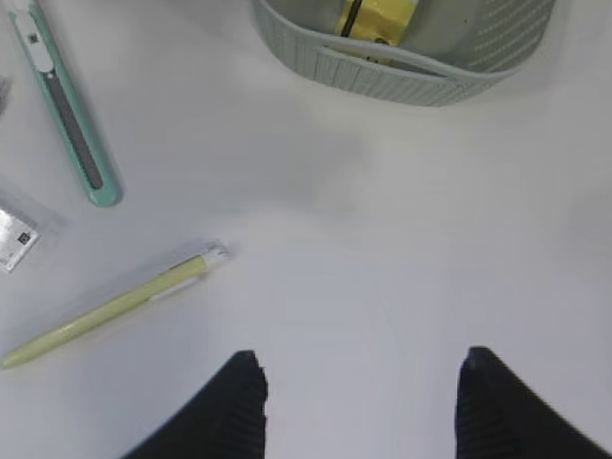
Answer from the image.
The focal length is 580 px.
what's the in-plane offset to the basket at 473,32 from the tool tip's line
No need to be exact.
The lateral and vertical move bringing the gripper in line with the basket at 473,32 is 0.08 metres right and 0.04 metres up.

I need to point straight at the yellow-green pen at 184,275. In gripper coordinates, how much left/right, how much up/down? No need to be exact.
In the tool frame, pointing the fingers straight at the yellow-green pen at 184,275 calls for a shift of 0.09 metres left and 0.07 metres down.

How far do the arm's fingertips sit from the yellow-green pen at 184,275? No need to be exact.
The Euclidean distance from the gripper fingertips to the yellow-green pen at 184,275 is 0.22 metres.

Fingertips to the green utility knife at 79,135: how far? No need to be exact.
Distance from the fingertips to the green utility knife at 79,135: 0.27 metres.

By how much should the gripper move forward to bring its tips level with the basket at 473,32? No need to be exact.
To be level with the basket at 473,32, the gripper must still advance 0.29 metres.

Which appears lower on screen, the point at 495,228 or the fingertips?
In the photo, the fingertips appear lower than the point at 495,228.

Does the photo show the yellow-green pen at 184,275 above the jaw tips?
Yes.

